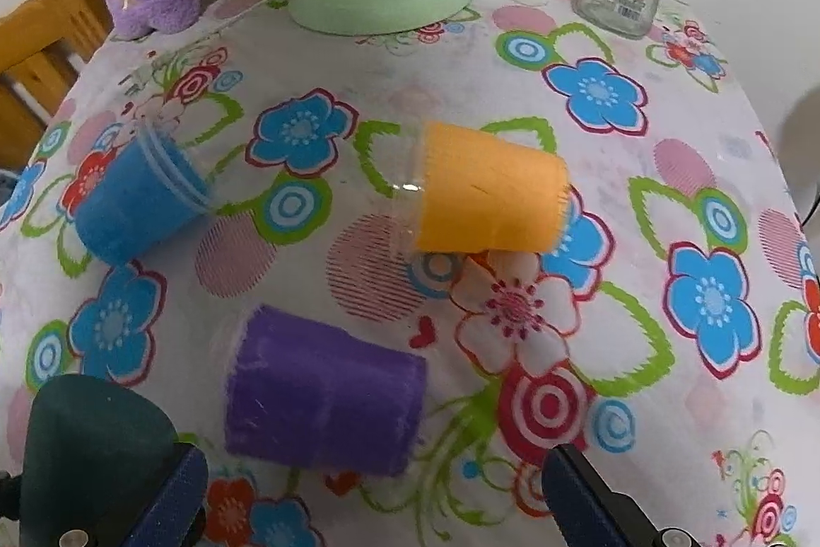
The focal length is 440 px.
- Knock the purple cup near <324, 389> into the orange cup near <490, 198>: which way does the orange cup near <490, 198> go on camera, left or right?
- Right
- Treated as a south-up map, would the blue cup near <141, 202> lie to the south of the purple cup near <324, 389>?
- Yes
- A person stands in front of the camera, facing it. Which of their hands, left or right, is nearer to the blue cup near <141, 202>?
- Right
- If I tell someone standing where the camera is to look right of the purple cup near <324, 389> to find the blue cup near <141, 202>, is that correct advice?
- No
